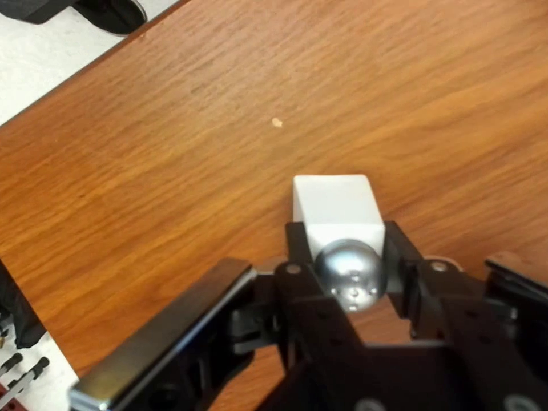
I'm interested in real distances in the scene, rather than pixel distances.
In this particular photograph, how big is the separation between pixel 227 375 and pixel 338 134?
0.127 meters

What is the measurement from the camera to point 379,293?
0.494 feet

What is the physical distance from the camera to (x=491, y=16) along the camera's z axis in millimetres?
181

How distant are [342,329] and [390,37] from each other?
14.6 cm

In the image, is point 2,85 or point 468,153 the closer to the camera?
point 468,153

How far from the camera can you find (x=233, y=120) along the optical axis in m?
0.209

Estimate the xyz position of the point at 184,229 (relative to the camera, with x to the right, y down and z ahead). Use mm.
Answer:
(-49, 13, 226)

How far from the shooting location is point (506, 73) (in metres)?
0.185

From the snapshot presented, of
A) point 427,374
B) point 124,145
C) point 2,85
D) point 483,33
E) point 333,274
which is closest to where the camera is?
point 427,374

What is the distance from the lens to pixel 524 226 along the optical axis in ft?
0.649

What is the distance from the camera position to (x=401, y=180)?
0.662ft

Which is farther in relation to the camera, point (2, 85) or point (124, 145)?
point (2, 85)

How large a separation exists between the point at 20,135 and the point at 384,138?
0.195 meters

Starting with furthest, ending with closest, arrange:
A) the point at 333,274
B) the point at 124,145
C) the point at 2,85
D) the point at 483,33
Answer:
the point at 2,85, the point at 124,145, the point at 483,33, the point at 333,274

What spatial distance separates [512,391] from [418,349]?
0.080ft

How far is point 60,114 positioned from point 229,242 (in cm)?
11.3

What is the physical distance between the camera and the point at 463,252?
0.672ft

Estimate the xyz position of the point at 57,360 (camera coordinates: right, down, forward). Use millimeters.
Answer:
(-609, 438, 1178)

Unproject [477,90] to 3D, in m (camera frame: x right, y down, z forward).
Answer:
(0.091, -0.052, 0.188)

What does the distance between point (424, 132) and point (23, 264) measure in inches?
9.27

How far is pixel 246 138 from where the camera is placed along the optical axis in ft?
0.687

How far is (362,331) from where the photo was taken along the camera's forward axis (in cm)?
22.2

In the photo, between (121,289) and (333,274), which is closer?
(333,274)
